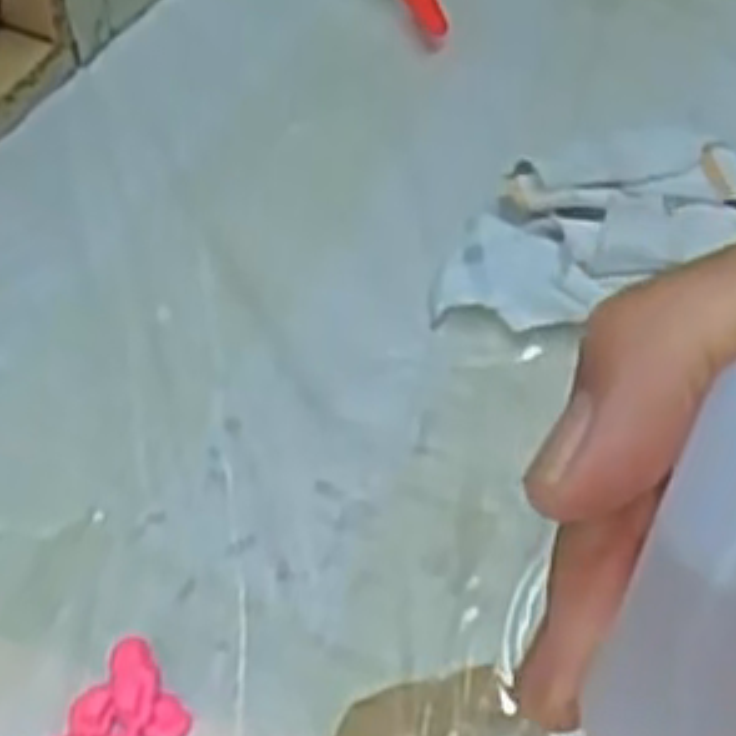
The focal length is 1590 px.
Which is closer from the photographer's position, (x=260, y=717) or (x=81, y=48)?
(x=260, y=717)

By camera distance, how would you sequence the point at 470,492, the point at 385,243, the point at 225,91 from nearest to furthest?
the point at 470,492, the point at 385,243, the point at 225,91

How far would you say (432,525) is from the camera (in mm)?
376

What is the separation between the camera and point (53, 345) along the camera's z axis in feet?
1.38

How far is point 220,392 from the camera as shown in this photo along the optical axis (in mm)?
405

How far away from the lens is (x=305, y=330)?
42.3 centimetres

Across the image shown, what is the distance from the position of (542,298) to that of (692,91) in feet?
0.34

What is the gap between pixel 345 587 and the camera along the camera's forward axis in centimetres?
36.4

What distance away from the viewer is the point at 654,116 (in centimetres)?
45.5

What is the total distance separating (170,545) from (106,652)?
0.03 m

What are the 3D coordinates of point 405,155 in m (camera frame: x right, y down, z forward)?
(0.011, -0.062, 0.464)

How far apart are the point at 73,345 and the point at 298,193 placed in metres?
0.08

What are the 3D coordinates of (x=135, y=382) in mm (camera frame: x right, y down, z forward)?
(-59, 4, 412)

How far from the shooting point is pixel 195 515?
0.38 metres

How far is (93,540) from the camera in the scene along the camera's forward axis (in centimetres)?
37.4

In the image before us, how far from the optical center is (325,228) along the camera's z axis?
449mm

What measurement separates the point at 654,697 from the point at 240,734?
175mm

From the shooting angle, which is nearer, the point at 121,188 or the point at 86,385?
the point at 86,385

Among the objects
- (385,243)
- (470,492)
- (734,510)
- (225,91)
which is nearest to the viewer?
(734,510)

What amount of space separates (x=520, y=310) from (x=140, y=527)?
110 millimetres

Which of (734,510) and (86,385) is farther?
(86,385)

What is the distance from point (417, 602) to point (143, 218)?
154mm

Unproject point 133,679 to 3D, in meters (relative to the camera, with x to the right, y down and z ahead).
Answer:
(-0.048, 0.064, 0.339)
